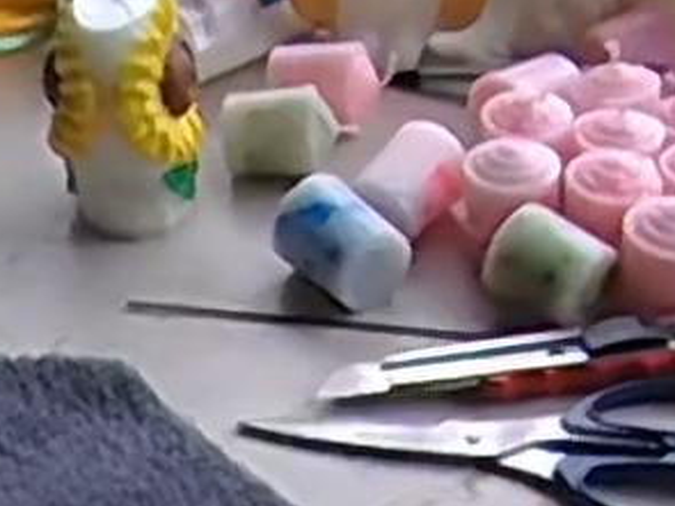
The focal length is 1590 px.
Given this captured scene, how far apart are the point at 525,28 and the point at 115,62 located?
0.23 metres

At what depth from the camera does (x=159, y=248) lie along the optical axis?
0.66 meters

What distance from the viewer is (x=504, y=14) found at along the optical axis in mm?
763

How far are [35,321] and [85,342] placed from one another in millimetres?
26

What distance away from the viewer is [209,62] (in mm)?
750

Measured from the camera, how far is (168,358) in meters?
0.59

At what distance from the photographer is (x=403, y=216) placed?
0.64 metres

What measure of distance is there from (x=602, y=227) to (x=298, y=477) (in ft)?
0.52

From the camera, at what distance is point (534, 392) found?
0.56 metres

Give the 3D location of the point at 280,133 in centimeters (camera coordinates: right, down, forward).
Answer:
(-2.4, -5.0, 67.8)

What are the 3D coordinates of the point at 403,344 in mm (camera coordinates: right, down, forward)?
(25, 34, 597)

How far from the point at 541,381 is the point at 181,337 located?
0.14m

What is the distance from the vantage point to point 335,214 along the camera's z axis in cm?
61.5

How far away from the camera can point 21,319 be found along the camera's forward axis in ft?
2.03

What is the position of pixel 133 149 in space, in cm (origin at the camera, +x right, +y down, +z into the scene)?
(-7.8, -4.0, 63.3)

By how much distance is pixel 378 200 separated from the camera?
2.100 feet
